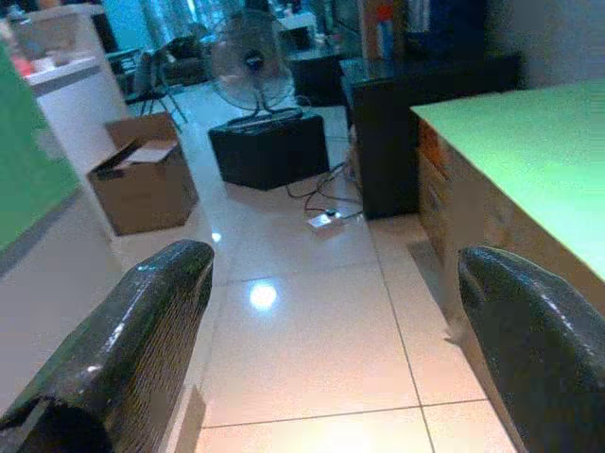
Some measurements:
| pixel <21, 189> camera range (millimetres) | 515 |
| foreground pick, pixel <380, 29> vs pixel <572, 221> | pixel <572, 221> |
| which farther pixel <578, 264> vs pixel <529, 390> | pixel <578, 264> |
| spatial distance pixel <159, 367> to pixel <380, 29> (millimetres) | 1581 |
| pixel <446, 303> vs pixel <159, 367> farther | pixel <446, 303> |
